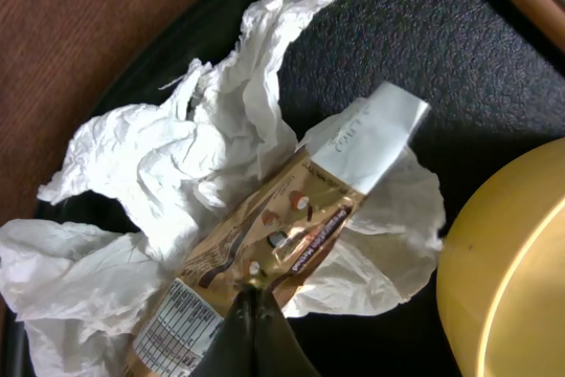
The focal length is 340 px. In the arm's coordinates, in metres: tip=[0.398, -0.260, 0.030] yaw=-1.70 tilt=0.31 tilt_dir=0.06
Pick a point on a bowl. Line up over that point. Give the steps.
Bowl: at (540, 273)
Going straight down, the gripper lands at: (262, 263)
Gap right in the image ~ 0.104 m
Gap up in the image ~ -0.002 m
Image right, in the arm's axes = (cos(yaw), sin(yaw)) = (cos(-1.70), sin(-1.70)) = (-0.129, -0.992)
Image up, in the arm's axes = (-sin(yaw), cos(yaw)) = (0.992, -0.129)
Move = gap right * image right + gap up * image up = 0.104 * (-0.129, -0.992) + (-0.002) * (0.992, -0.129) = (-0.015, -0.103) m
New position = tip + move = (0.398, -0.260) + (-0.015, -0.103) = (0.383, -0.363) m
Distance to move = sqrt((-0.015)**2 + (-0.103)**2) = 0.104 m
Already lined up (within 0.02 m)? 0.104 >= 0.02, so no
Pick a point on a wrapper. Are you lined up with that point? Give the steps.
Wrapper: at (268, 236)
Going straight down, the gripper lands at: (262, 263)
Gap right in the image ~ 0.004 m
Gap up in the image ~ 0.022 m
Image right, in the arm's axes = (cos(yaw), sin(yaw)) = (cos(-1.70), sin(-1.70)) = (-0.129, -0.992)
Image up, in the arm's axes = (-sin(yaw), cos(yaw)) = (0.992, -0.129)
Move = gap right * image right + gap up * image up = 0.004 * (-0.129, -0.992) + 0.022 * (0.992, -0.129) = (0.021, -0.007) m
New position = tip + move = (0.398, -0.260) + (0.021, -0.007) = (0.419, -0.267) m
Distance to move = sqrt(0.021**2 + (-0.007)**2) = 0.022 m
Lined up (within 0.02 m)? 0.022 >= 0.02, so no
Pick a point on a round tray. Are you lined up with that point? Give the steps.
Round tray: at (509, 105)
Going straight down, the gripper lands at: (262, 263)
Gap right in the image ~ 0.085 m
Gap up in the image ~ 0.059 m
Image right, in the arm's axes = (cos(yaw), sin(yaw)) = (cos(-1.70), sin(-1.70)) = (-0.129, -0.992)
Image up, in the arm's axes = (-sin(yaw), cos(yaw)) = (0.992, -0.129)
Move = gap right * image right + gap up * image up = 0.085 * (-0.129, -0.992) + 0.059 * (0.992, -0.129) = (0.048, -0.092) m
New position = tip + move = (0.398, -0.260) + (0.048, -0.092) = (0.446, -0.352) m
Distance to move = sqrt(0.048**2 + (-0.092)**2) = 0.104 m
Lined up (within 0.02 m)? 0.104 >= 0.02, so no
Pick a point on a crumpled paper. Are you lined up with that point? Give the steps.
Crumpled paper: at (163, 179)
Going straight down, the gripper lands at: (262, 263)
Gap right in the image ~ -0.027 m
Gap up in the image ~ 0.035 m
Image right, in the arm's axes = (cos(yaw), sin(yaw)) = (cos(-1.70), sin(-1.70)) = (-0.129, -0.992)
Image up, in the arm's axes = (-sin(yaw), cos(yaw)) = (0.992, -0.129)
Move = gap right * image right + gap up * image up = -0.027 * (-0.129, -0.992) + 0.035 * (0.992, -0.129) = (0.038, 0.022) m
New position = tip + move = (0.398, -0.260) + (0.038, 0.022) = (0.436, -0.238) m
Distance to move = sqrt(0.038**2 + 0.022**2) = 0.044 m
Lined up (within 0.02 m)? 0.044 >= 0.02, so no
